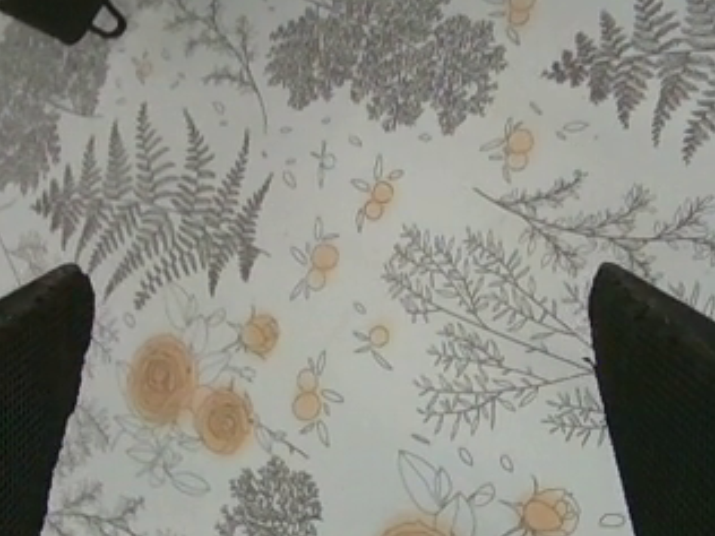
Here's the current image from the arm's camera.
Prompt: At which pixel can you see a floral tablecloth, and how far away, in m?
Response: (367, 204), 0.366m

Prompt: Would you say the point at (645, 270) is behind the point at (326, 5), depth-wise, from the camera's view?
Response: Nope

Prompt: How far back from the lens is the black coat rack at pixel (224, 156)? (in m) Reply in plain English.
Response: I can't spot any black coat rack.

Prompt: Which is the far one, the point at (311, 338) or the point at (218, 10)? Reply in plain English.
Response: Of the two, the point at (311, 338) and the point at (218, 10), the farther is the point at (218, 10).

